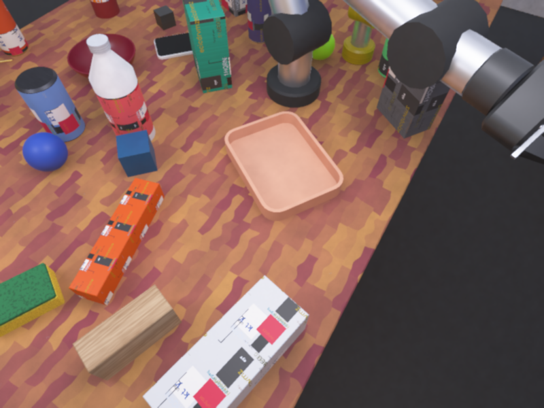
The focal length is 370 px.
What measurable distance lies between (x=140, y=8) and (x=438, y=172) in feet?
4.08

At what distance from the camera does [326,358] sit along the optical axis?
1.15 meters

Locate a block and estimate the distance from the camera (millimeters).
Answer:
(136, 153), 616 millimeters

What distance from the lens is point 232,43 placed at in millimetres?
867

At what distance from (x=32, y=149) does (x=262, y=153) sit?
37.9 cm

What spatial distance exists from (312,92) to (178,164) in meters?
0.29

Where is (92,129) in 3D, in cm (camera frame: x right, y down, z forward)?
(-34.4, -14.3, 71.5)

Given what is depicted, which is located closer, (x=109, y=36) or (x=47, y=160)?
(x=47, y=160)

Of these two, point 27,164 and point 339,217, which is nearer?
point 339,217

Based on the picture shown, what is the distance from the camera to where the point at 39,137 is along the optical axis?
615mm

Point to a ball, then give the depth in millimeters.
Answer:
(45, 151), 611 millimeters

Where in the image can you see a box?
[232,352]

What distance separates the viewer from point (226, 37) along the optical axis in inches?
27.00

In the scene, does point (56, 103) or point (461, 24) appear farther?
point (56, 103)

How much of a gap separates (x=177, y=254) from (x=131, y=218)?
87 mm

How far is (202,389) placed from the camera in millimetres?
412

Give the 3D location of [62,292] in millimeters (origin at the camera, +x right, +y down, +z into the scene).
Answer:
(-302, 127, 540)

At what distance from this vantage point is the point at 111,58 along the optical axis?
562 mm

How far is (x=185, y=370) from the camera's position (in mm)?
422

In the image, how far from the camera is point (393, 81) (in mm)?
677
